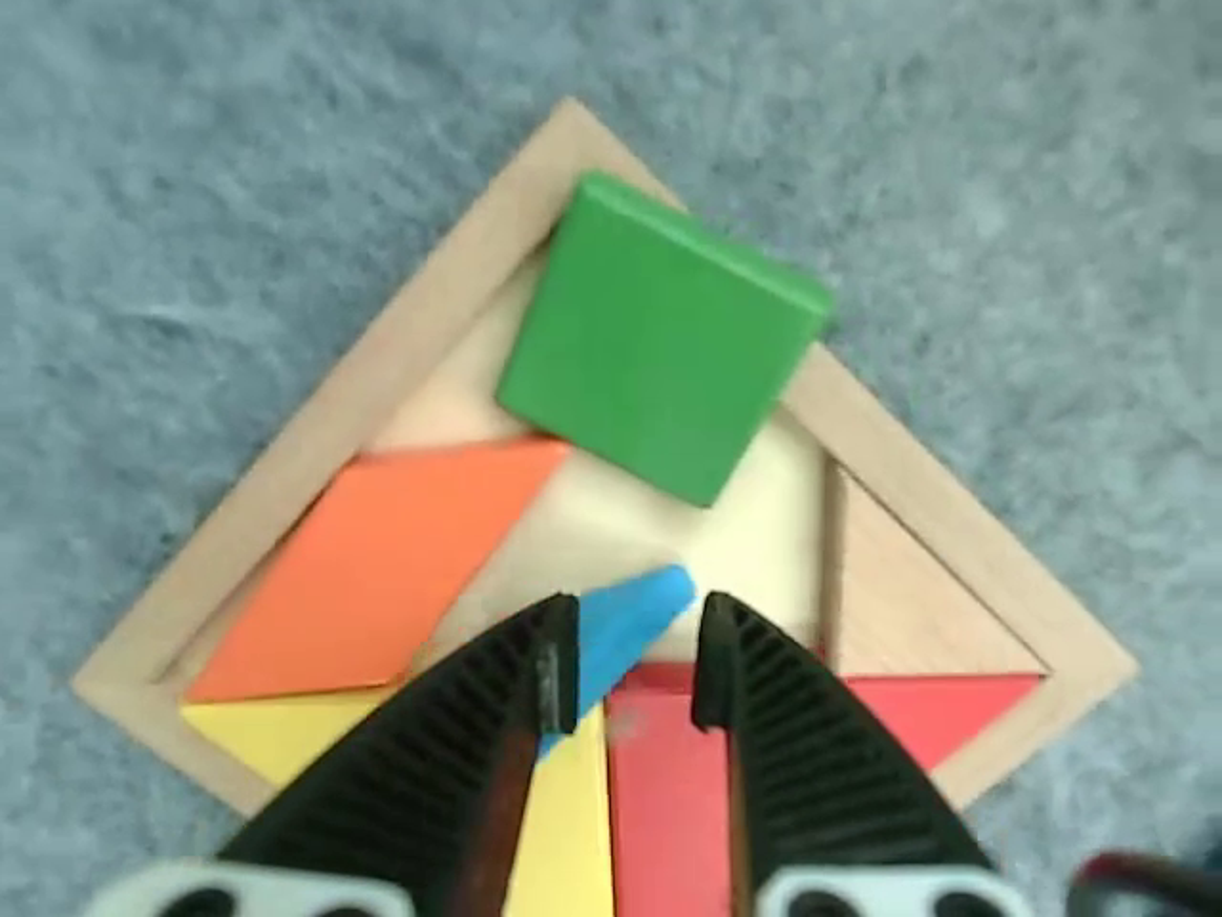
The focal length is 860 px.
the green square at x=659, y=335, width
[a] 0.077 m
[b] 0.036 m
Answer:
b
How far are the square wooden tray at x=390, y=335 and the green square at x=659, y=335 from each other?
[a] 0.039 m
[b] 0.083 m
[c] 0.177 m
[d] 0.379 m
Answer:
a
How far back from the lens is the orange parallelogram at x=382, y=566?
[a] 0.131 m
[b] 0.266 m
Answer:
a
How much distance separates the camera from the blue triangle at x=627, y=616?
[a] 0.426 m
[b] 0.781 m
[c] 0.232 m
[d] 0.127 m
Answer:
d
